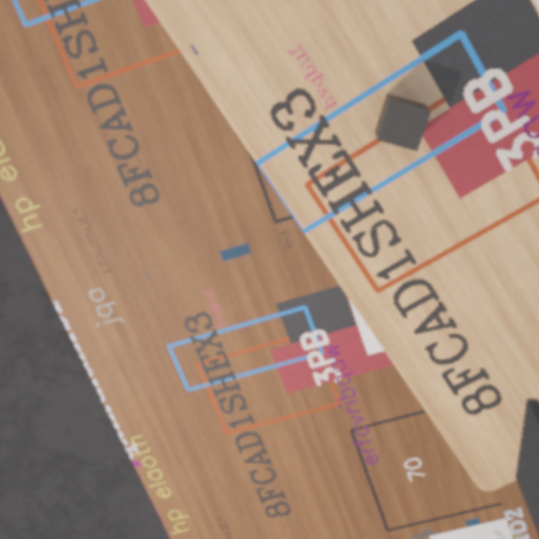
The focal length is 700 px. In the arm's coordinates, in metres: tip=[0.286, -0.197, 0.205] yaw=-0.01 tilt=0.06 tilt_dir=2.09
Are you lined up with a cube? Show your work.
Cube: at (401, 122)
Spot straight below the gripper: (299, 119)
Gap right in the picture: about 0.051 m
Gap up in the picture: about 0.003 m
Picture right, in the arm's axes = (cos(yaw), sin(yaw)) = (cos(-0.01), sin(-0.01)) = (1.000, -0.010)
Picture up, in the arm's axes = (-sin(yaw), cos(yaw)) = (0.010, 1.000)
Move = gap right * picture right + gap up * picture up = 0.051 * (1.000, -0.010) + 0.003 * (0.010, 1.000) = (0.051, 0.002) m
Goal = tip + move = (0.286, -0.197) + (0.051, 0.002) = (0.337, -0.195) m
Distance to move = sqrt(0.051^2 + 0.002^2) = 0.051 m
Lined up (within 0.02 m)? 0.051 >= 0.02, so no
